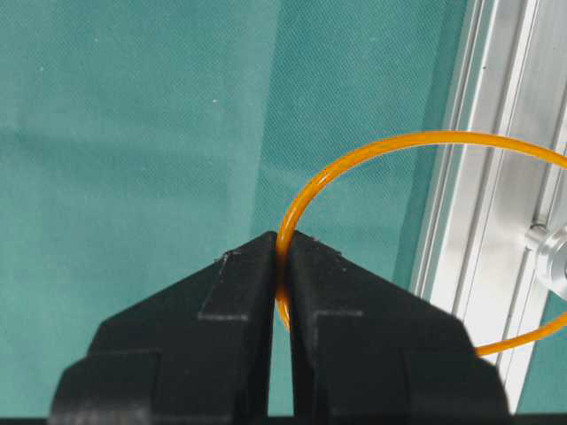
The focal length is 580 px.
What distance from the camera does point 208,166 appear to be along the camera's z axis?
11.01 inches

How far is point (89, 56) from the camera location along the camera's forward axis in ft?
0.853

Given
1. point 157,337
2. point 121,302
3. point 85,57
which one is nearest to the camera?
point 157,337

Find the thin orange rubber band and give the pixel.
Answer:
(354, 163)

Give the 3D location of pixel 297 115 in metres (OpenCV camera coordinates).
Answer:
(0.008, -0.051, 0.276)

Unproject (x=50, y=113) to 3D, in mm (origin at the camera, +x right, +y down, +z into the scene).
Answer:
(-106, -50, 266)

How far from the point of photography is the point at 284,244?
0.149 meters

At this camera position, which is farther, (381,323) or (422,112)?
(422,112)

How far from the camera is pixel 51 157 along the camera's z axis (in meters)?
0.271

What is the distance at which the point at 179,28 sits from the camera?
260 millimetres

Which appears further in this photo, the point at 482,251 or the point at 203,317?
the point at 482,251

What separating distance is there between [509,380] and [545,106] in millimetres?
138

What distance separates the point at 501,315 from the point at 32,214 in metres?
0.234

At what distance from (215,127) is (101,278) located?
0.315 ft

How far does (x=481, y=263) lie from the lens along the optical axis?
275mm

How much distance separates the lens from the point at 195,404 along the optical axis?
0.215 feet

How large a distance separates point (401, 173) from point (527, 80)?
0.234ft

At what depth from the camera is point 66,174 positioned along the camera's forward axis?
274 millimetres
